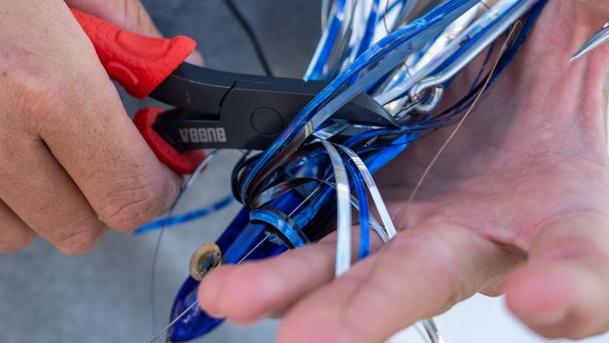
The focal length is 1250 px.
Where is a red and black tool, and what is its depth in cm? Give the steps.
Pixel: (204, 95)
Opposite edges: (105, 68), (393, 125)
Apparent size = sqrt((393 - 105)**2 + (125 - 68)**2) = 294 px
Real size ~ 10.5 cm
Distance = focal length * real size / apparent size = 1250 * 10.5 / 294 = 44.6 cm
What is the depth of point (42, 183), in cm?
42.5
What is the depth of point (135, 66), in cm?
44.2
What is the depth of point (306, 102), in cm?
44.2
